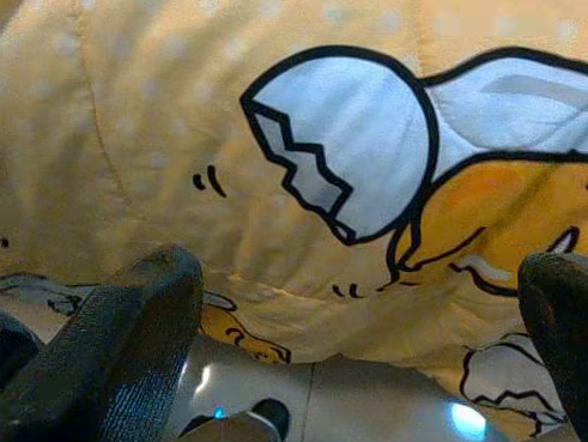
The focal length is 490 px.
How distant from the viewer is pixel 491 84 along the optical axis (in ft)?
0.732

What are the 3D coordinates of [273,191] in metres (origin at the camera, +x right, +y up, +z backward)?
(-0.011, 0.016, -0.268)

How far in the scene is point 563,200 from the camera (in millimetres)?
242

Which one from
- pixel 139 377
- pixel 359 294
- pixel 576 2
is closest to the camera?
pixel 139 377

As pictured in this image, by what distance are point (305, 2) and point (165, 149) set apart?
4.19 inches

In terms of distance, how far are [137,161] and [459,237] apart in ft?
0.605

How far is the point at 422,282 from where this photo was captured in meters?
0.302

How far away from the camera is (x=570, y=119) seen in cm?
22.3

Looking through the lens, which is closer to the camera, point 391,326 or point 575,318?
point 575,318

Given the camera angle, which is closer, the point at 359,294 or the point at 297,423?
the point at 359,294

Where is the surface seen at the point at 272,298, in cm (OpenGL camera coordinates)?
(-1.7, -6.1, -38.0)

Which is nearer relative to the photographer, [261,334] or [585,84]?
[585,84]

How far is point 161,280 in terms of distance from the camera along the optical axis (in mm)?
83

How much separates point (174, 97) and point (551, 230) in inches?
8.28

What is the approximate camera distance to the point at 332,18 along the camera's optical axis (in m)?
0.224

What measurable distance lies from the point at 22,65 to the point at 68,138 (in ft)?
0.137

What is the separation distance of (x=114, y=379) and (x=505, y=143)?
21.7cm

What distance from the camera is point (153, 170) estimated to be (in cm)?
28.0

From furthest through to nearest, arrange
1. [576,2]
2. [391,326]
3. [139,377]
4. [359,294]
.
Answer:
[391,326], [359,294], [576,2], [139,377]

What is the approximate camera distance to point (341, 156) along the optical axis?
0.800 feet

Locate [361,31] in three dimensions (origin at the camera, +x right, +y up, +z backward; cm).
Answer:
(3.1, 8.8, -22.4)

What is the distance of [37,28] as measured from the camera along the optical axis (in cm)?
24.1
